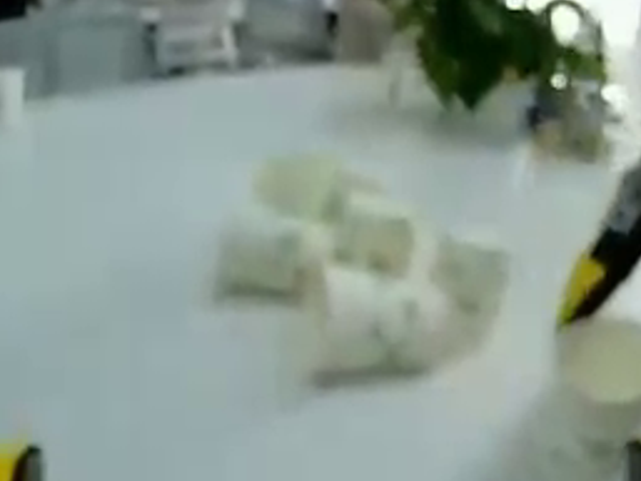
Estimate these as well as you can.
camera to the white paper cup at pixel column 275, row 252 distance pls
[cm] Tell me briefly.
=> About 40.2 centimetres from the camera.
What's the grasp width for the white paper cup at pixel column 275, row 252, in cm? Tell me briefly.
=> About 8.2 centimetres, judging by the image.
